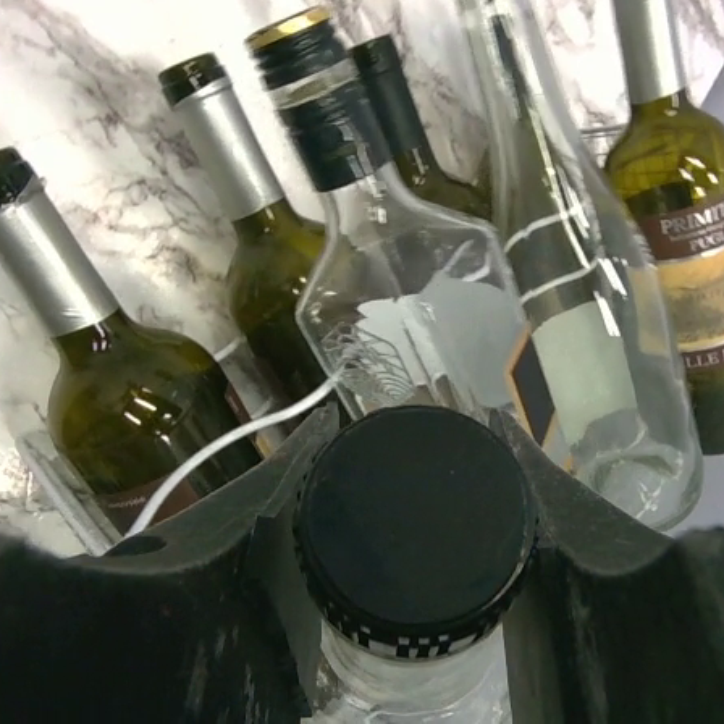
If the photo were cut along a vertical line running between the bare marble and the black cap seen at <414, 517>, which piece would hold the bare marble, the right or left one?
Left
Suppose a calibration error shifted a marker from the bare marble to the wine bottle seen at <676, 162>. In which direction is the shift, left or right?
Right
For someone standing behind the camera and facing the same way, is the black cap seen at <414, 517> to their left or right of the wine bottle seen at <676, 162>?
Left
